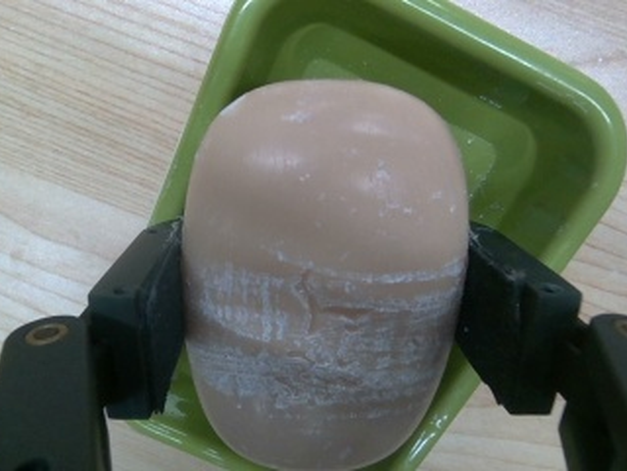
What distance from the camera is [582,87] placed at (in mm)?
86

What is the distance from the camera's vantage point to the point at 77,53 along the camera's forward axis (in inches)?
4.64

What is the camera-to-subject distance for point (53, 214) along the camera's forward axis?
13.3 centimetres

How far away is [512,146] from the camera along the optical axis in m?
0.109

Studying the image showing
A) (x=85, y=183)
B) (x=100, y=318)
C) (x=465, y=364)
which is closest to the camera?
(x=100, y=318)

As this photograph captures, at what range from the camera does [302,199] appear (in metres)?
0.070

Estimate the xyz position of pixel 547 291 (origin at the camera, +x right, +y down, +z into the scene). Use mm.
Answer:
(38, 9, 72)

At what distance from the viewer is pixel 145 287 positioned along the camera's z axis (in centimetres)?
6.8

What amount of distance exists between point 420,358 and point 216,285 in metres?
0.041

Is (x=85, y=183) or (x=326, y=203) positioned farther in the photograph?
(x=85, y=183)

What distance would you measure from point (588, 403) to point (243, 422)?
6.0 centimetres

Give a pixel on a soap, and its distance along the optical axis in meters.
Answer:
(328, 265), 0.072 meters

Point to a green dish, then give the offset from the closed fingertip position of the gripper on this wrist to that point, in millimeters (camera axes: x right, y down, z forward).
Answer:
[553, 126], offset (51, -31, -15)

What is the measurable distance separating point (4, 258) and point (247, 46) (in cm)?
11.6

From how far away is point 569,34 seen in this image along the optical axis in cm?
11.9

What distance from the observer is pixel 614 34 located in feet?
0.392

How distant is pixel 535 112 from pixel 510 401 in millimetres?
62

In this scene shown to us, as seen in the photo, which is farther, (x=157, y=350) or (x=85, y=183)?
(x=85, y=183)

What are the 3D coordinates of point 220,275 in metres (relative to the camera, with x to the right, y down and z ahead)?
(-0.017, 0.007, 0.077)
